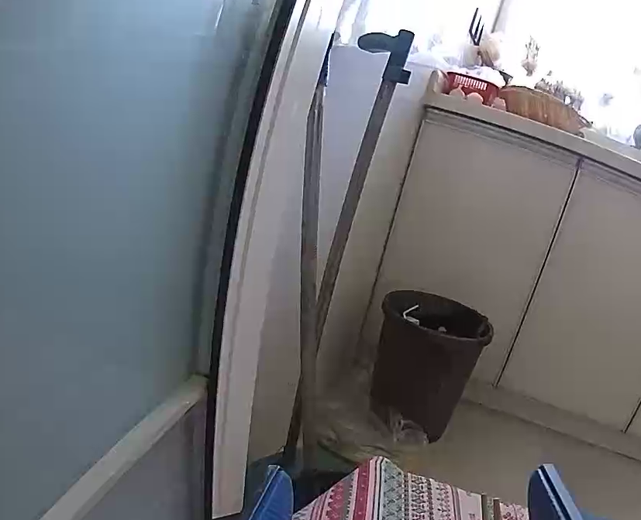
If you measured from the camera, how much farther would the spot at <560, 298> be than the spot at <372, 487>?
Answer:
Looks like 567 millimetres.
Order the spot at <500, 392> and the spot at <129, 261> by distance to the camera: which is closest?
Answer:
The spot at <129, 261> is in front.
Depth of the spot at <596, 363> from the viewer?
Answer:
Looks like 1075 millimetres.
